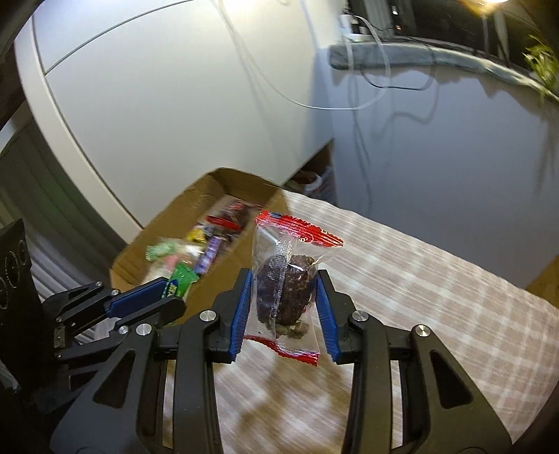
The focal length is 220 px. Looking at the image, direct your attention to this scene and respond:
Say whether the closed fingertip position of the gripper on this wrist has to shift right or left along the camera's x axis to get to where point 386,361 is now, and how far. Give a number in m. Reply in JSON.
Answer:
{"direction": "right", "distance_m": 0.032}

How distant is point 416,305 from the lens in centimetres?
18.1

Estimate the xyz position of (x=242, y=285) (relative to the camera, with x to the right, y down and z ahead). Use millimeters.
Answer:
(-19, 31, 99)

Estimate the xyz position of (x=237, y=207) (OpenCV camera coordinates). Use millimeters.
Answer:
(-61, -20, 296)

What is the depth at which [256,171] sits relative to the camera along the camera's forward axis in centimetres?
50.9

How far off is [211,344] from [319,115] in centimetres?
67.2

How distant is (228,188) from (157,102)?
207 mm

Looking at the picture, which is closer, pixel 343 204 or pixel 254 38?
pixel 254 38

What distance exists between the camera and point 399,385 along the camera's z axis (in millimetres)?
134

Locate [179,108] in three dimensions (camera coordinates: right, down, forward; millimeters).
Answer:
(-180, -202, 313)

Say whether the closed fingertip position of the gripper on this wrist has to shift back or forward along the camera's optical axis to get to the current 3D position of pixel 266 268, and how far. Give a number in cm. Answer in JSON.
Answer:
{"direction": "back", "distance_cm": 1.9}

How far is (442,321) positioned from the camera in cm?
15.8

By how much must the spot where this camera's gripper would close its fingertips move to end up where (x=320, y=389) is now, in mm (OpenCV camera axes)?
(36, 123, 26)

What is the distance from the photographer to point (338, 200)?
0.92 metres

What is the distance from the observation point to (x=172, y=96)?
0.29 meters

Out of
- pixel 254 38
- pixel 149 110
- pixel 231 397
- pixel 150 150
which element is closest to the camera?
pixel 231 397

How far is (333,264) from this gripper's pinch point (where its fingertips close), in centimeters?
13.2

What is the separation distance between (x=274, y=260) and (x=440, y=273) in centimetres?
20.6

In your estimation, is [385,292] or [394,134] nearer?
[385,292]

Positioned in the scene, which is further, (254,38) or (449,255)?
(254,38)

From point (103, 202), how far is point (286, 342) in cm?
34.5

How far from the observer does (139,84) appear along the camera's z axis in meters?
0.24

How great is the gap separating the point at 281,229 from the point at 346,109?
2.009 feet

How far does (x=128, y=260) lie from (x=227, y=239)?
0.19 meters

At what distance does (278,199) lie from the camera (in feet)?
0.85

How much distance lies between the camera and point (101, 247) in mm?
378

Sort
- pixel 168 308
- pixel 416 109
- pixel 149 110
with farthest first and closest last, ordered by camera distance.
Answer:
pixel 416 109, pixel 149 110, pixel 168 308
